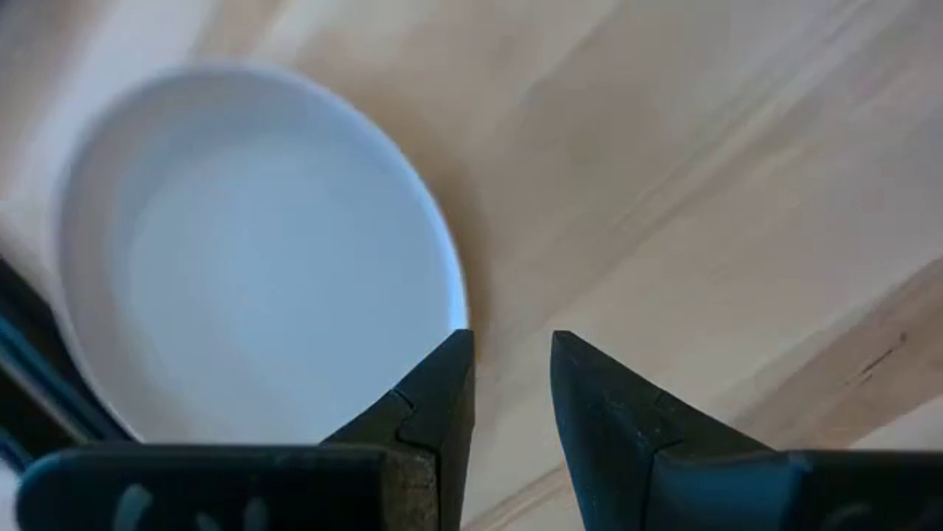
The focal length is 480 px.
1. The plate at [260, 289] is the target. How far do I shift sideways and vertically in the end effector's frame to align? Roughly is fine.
11 cm to the left, then 3 cm down
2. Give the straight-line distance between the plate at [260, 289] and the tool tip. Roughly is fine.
approx. 15 cm
